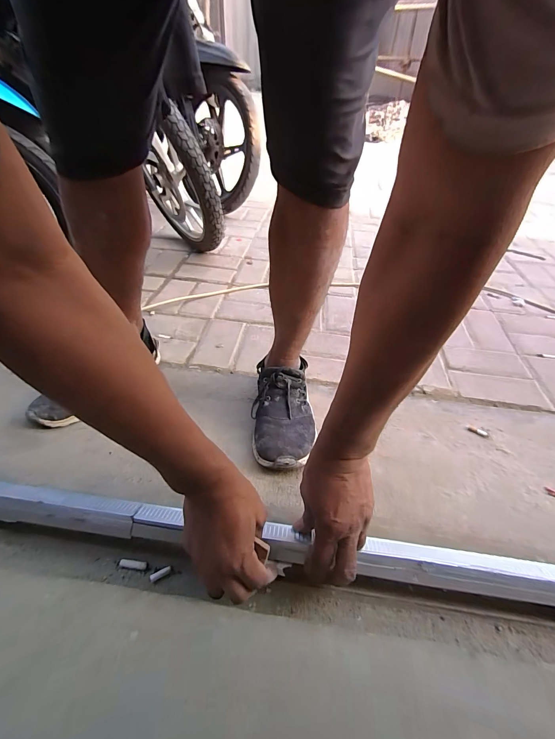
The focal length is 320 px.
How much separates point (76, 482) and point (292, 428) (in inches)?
13.33

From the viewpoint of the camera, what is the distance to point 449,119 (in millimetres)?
162

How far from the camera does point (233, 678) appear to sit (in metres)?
0.289

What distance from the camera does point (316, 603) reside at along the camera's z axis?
0.383 metres

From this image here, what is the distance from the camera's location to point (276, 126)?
40.2cm

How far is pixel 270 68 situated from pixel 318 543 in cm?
54.6

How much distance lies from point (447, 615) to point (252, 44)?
172.2 centimetres

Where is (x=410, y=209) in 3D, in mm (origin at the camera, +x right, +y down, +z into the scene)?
(95, -113, 227)

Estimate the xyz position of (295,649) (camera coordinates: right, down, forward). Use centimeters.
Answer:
(1.7, 26.8, 30.2)

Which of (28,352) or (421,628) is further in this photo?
(421,628)

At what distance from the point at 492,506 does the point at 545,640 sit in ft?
0.527

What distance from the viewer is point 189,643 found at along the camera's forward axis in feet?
0.987

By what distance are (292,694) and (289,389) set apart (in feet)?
1.310

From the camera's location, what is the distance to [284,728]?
26.4 centimetres

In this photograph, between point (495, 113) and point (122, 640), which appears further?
point (122, 640)

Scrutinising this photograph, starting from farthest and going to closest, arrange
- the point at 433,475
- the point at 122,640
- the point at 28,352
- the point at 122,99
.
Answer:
the point at 433,475, the point at 122,99, the point at 122,640, the point at 28,352

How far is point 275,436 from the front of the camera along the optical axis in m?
0.539

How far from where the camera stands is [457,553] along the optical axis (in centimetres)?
38.3

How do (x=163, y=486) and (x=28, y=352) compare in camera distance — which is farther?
(x=163, y=486)

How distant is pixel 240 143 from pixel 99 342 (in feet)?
4.879

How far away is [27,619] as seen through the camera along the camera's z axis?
0.297 m

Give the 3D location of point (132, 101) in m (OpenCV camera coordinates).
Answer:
(-0.187, -0.346, 0.412)

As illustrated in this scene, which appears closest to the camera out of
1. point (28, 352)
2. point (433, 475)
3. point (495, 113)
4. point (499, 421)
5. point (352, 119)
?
point (495, 113)
